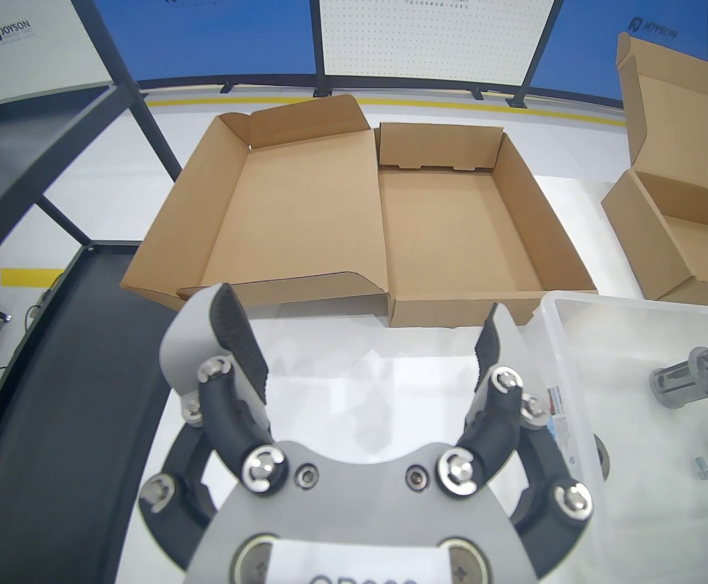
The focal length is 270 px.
**Question:** Quick one: depth of point (282,42), in meters?
**Answer:** 1.40 metres

**Question:** Farther one, point (155,555) or point (618,156)?
**Answer:** point (618,156)

**Question:** is point (401,102) closer than 2 metres to the camera
Return a boolean.
**Answer:** true

**Question:** How far from the camera would you say point (329,68) is, in meters?
**Answer:** 1.52 metres

